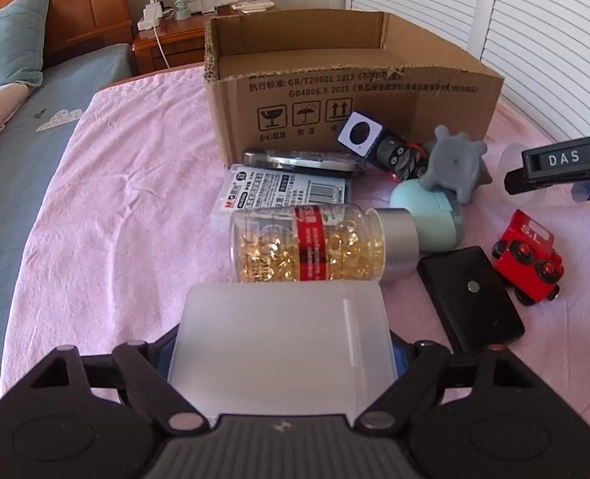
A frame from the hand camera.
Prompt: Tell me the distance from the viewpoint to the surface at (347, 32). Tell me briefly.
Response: The camera sees the surface at (347, 32) at a depth of 38.9cm.

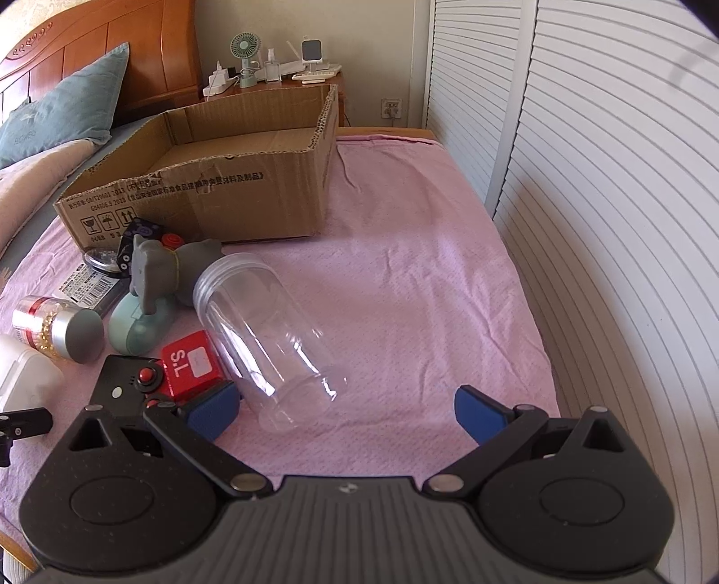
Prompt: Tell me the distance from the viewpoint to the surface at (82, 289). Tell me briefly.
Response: The camera sees the surface at (82, 289) at a depth of 22.6cm.

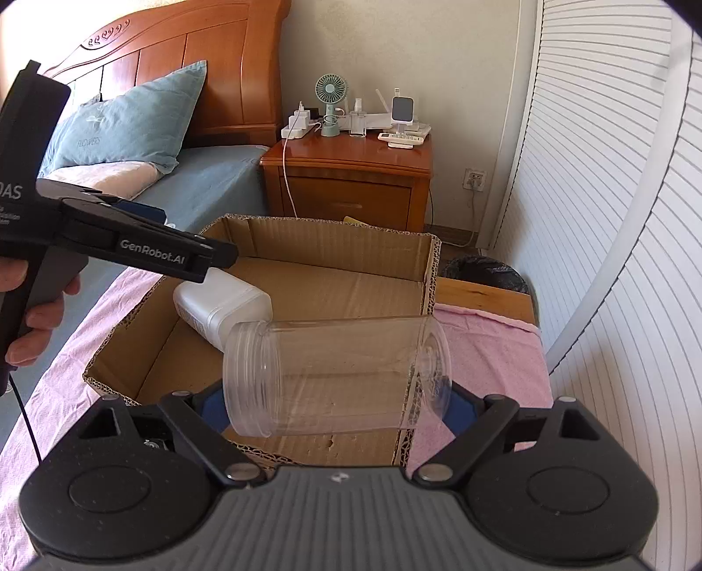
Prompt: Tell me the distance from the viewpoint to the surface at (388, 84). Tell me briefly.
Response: The camera sees the surface at (388, 84) at a depth of 95.6cm.

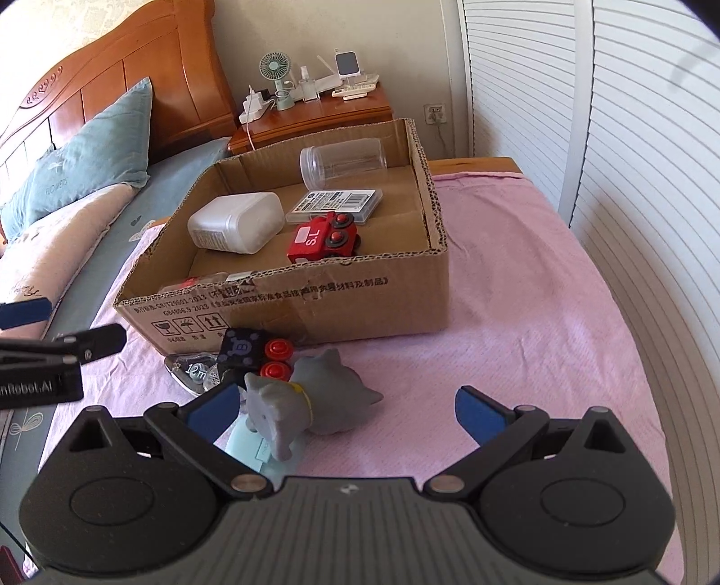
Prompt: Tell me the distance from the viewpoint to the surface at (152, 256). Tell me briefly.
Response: The camera sees the surface at (152, 256) at a depth of 26.9cm.

